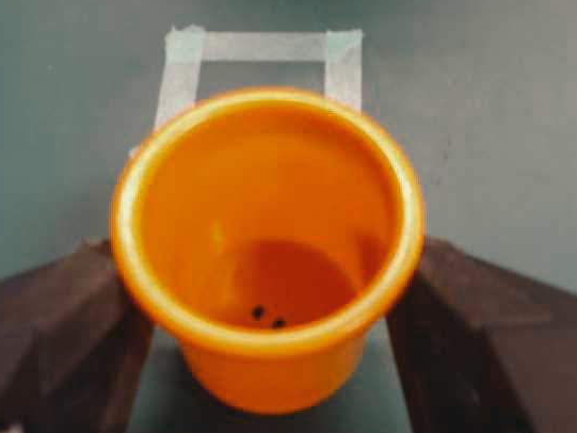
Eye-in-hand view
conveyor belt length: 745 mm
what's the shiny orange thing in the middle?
It's a cup.
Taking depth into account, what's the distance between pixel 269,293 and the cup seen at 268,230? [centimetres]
That's roughly 1.6cm.
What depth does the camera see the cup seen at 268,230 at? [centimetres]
About 15.7cm from the camera.
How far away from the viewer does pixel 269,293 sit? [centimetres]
16.2cm from the camera.
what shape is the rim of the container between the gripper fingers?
The rim is round.
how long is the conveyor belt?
The conveyor belt is 745 mm long.
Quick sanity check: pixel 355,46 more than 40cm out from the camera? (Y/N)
N.
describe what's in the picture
An orange cup with a couple of small dark spots at the bottom sits between two dark gripper fingers, above a grey-green surface marked with pale tape.
